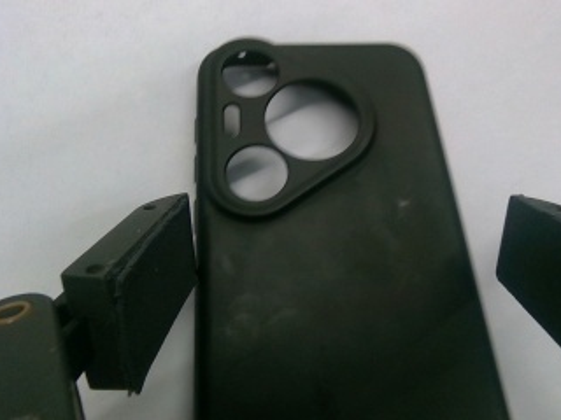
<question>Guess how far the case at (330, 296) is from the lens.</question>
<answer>Approximately 0.087 m</answer>
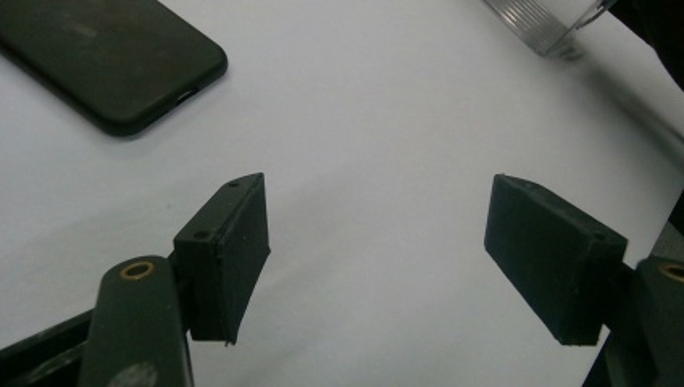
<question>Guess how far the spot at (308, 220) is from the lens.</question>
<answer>Approximately 0.173 m</answer>
